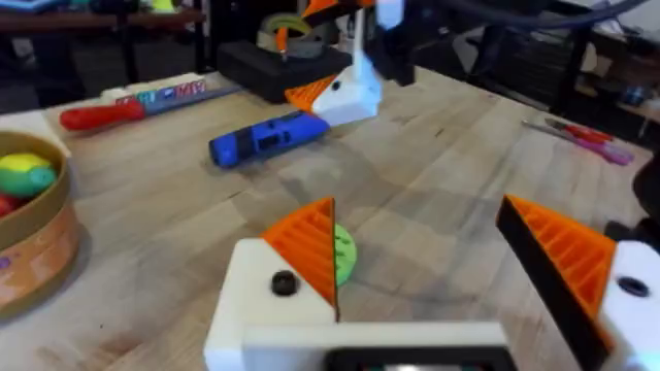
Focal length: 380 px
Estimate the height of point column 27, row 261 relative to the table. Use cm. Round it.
Its height is 6 cm.
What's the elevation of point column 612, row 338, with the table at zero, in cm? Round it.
Its height is 22 cm.
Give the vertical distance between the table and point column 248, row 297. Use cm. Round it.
It's 20 cm up.
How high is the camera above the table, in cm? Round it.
It's 28 cm up.
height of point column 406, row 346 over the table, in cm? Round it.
Its height is 22 cm.
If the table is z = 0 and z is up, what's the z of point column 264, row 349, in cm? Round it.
Its height is 21 cm.
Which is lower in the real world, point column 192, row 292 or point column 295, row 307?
It's point column 192, row 292.
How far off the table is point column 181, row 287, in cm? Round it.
Its height is 0 cm.
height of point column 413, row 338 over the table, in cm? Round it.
Its height is 22 cm.
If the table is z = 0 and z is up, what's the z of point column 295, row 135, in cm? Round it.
It's 3 cm up.
